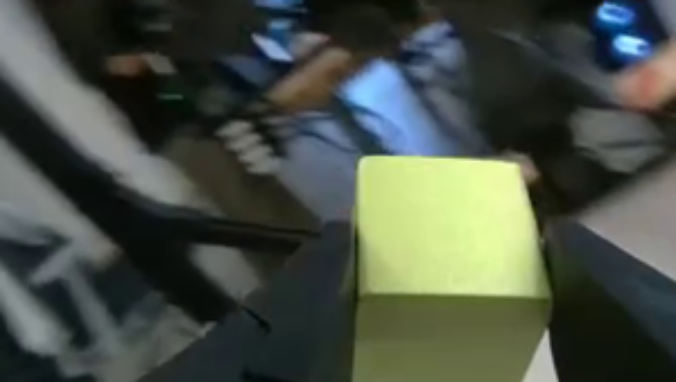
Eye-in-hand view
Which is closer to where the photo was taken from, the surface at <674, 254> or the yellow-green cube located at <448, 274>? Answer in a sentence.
Looking at the surface at <674, 254> and the yellow-green cube located at <448, 274>, what sits nearer the lens is the yellow-green cube located at <448, 274>.
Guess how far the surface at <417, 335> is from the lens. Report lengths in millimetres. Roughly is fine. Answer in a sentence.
The surface at <417, 335> sits 104 mm from the camera.
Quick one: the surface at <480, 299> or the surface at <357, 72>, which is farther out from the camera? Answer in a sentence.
Of the surface at <357, 72> and the surface at <480, 299>, the camera is farther from the surface at <357, 72>.
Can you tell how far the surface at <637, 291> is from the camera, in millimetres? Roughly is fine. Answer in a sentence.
The estimated depth of the surface at <637, 291> from the camera is 79 mm.
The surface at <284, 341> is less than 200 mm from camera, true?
Yes.
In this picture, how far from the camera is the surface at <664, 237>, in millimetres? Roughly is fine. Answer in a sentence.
The distance from the camera to the surface at <664, 237> is 519 mm.
